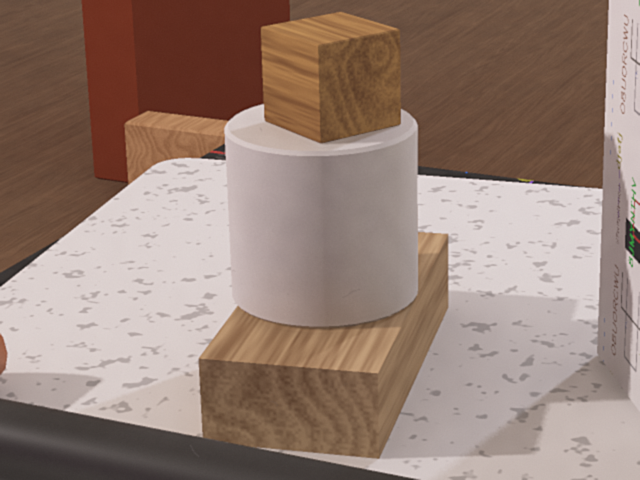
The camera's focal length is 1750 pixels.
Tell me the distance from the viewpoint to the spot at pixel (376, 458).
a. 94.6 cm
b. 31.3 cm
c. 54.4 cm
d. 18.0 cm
c
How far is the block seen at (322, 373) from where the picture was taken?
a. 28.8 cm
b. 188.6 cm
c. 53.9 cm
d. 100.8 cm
c
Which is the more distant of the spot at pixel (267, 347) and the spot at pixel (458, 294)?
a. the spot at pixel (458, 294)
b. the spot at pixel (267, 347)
a
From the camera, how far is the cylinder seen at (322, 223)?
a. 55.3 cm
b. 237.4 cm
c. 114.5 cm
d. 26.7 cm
a
